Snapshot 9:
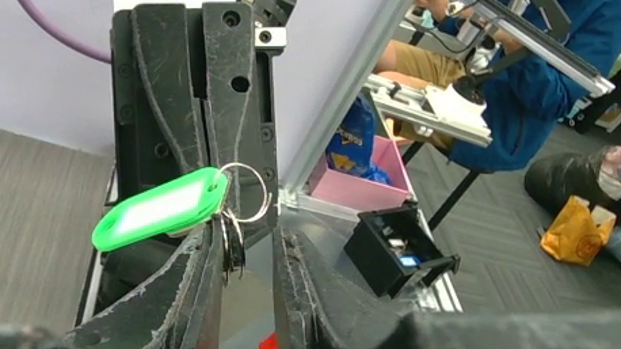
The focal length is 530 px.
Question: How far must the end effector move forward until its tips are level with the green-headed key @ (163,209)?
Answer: 1.1 cm.

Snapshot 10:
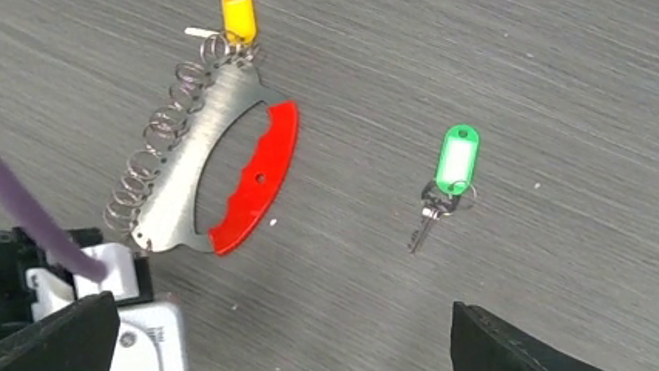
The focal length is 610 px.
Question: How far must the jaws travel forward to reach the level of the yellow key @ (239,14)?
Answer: 31.9 cm.

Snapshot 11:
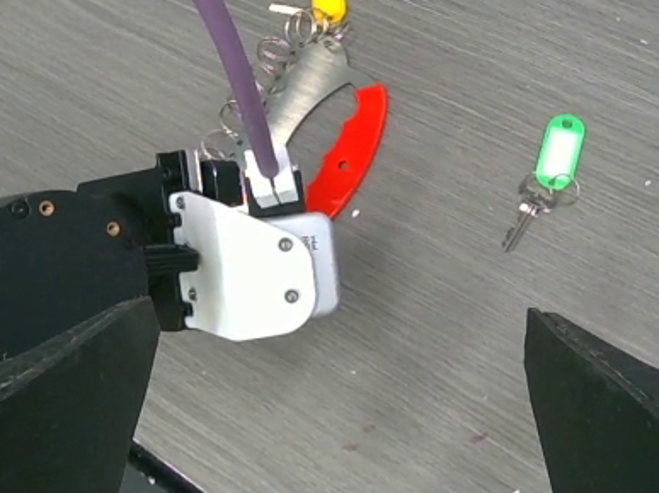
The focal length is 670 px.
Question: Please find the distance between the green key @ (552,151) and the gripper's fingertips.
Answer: 28.4 cm.

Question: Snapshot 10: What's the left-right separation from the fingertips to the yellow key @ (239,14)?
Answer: Left by 3.5 cm.

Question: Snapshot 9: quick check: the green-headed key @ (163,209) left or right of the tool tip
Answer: Left.

